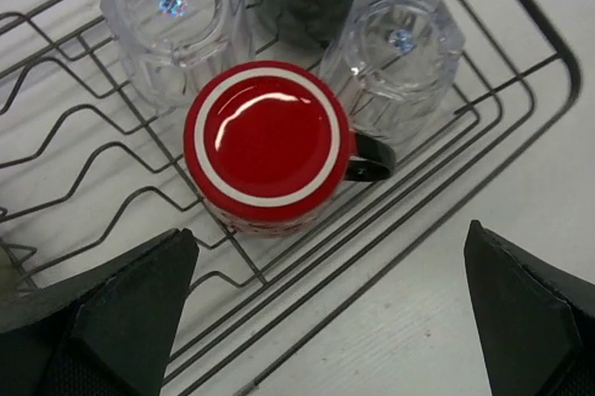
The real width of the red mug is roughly 0.080 metres.
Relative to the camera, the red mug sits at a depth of 0.229 metres.
